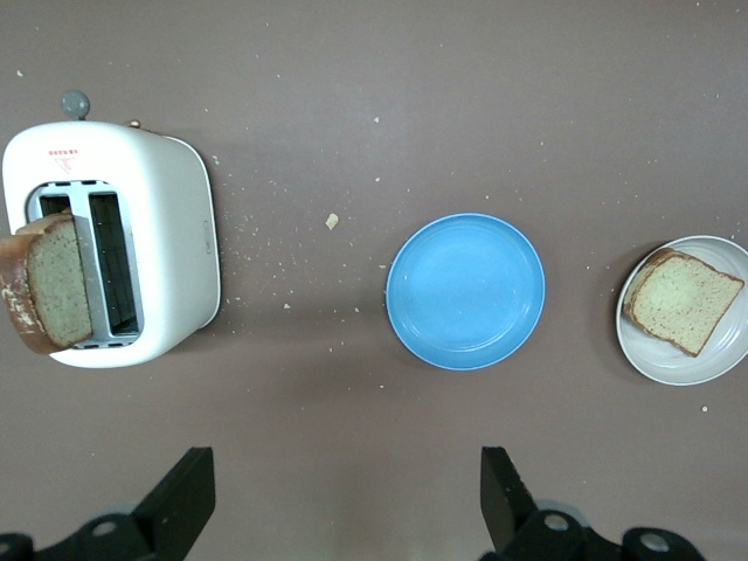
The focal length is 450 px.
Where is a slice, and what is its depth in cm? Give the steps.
Position in the image: (42, 281)
Edge pixels: (31, 222), (54, 351)
Size in the image = sqrt((54 - 31)^2 + (351 - 222)^2) = 131 px
Real size ≈ 10.5 cm
Depth = focal length * real size / size in the image = 450 * 10.5 / 131 = 36.1 cm
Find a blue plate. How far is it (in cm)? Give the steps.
Position in the image: (465, 283)
Edge pixels: (387, 292), (544, 292)
Size in the image = 544 - 387 = 157 px
Real size ≈ 19.8 cm
Depth = focal length * real size / size in the image = 450 * 19.8 / 157 = 56.8 cm
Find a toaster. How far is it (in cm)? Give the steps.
Position in the image: (133, 186)
Edge pixels: (97, 122), (132, 364)
Size in the image = sqrt((132 - 97)^2 + (364 - 122)^2) = 245 px
Real size ≈ 21.6 cm
Depth = focal length * real size / size in the image = 450 * 21.6 / 245 = 39.7 cm
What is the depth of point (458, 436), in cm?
62.2
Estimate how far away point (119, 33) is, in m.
0.514
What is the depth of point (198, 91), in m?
0.528
